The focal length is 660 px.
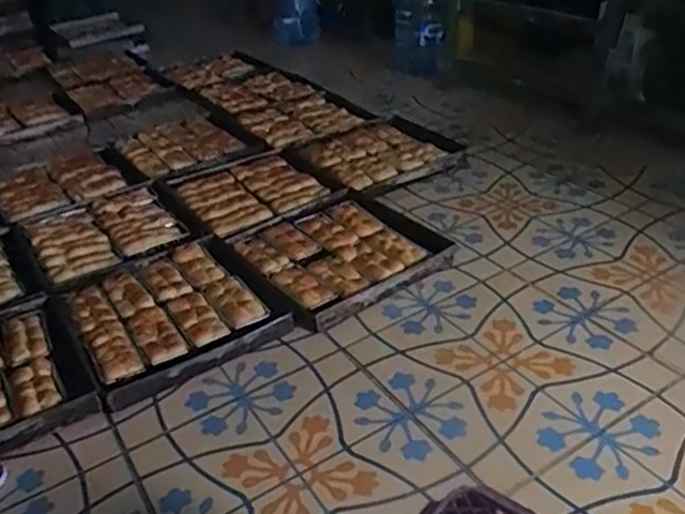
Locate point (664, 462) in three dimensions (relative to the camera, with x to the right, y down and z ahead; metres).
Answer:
(0.567, 0.361, 1.160)

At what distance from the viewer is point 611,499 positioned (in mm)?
1112

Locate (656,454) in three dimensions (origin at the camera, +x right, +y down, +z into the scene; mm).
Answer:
(560, 352, 1172)

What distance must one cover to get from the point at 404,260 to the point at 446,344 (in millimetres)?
280

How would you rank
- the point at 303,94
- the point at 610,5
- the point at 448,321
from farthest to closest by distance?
the point at 303,94, the point at 610,5, the point at 448,321

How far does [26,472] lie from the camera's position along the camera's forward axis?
1.28 metres

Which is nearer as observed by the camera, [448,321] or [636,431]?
[636,431]

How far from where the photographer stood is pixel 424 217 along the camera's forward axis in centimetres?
191.5

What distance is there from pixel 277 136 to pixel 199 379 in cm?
111.8

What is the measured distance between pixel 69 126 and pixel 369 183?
4.346 feet

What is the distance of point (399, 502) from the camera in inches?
44.95

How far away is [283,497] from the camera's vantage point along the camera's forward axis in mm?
1160

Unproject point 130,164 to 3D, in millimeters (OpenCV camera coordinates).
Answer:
(-725, -316, 2245)

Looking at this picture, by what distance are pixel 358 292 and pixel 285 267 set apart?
22.7 cm

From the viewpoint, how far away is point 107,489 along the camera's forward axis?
1.22 meters

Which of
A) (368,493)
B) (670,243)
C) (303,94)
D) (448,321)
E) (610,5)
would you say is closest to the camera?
(368,493)

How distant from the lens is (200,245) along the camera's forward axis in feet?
5.82

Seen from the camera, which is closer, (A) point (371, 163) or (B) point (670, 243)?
(B) point (670, 243)

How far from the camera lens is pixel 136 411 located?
1358 millimetres

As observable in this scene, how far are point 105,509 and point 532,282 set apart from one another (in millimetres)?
1079

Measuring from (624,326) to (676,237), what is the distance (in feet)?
1.44

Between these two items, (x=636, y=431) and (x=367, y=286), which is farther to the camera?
(x=367, y=286)

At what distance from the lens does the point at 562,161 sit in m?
2.16
